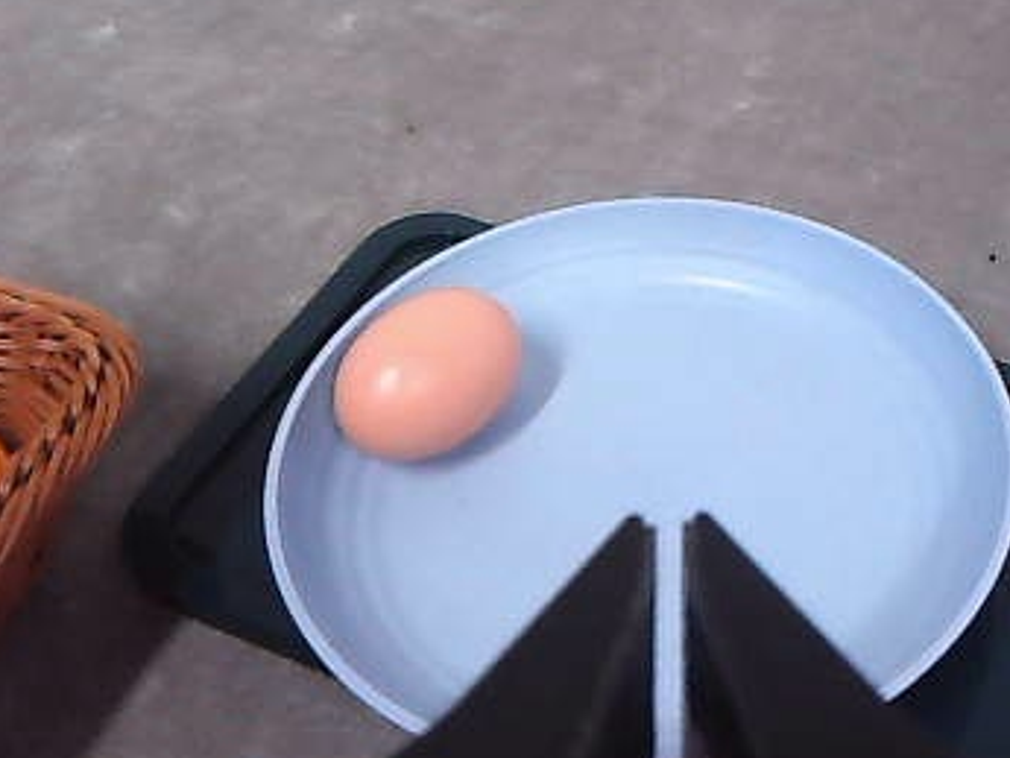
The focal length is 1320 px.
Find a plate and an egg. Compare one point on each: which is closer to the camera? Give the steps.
Plate: at (733, 358), depth ≈ 40.5 cm
Egg: at (434, 364), depth ≈ 35.9 cm
Depths: 35.9 < 40.5
Closer: egg
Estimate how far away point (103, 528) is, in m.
0.38
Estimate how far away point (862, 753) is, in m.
0.08
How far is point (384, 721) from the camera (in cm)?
33.0
